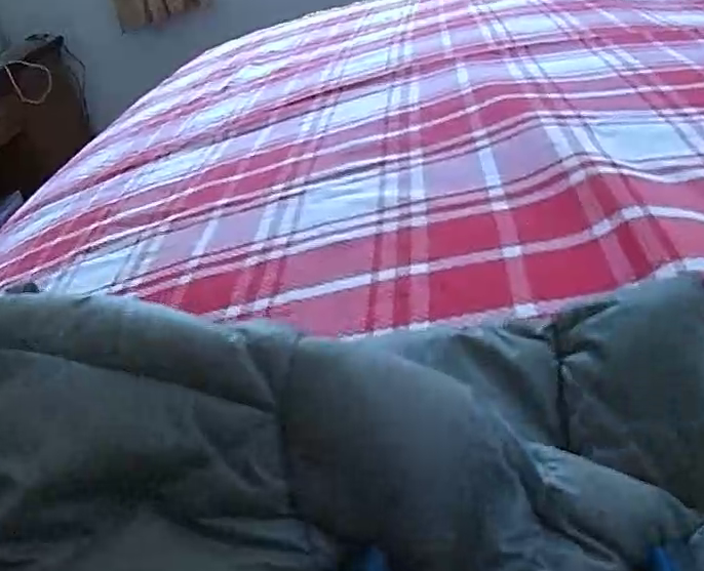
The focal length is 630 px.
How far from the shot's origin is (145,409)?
117 millimetres

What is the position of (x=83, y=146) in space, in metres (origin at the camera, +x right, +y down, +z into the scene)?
(-1.006, -0.536, 2.148)

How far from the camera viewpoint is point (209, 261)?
0.34 meters

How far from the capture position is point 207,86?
0.84 meters

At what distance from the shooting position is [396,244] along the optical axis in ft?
0.94

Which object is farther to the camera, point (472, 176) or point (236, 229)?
point (236, 229)

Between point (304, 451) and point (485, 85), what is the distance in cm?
38.5

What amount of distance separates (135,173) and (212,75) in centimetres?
41.7

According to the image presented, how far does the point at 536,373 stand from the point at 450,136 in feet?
0.90

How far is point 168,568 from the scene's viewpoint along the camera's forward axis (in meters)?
0.11

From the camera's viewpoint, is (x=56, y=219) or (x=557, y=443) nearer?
(x=557, y=443)

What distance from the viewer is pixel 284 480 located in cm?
11.2

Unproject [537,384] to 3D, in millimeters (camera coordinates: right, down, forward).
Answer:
(37, 20, 122)

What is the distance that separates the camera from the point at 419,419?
0.356 feet

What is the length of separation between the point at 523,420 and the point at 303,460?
44 mm

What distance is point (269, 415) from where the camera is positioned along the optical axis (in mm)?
114

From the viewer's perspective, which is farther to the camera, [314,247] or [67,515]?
[314,247]

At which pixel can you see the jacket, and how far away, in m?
[176,418], 0.115 m
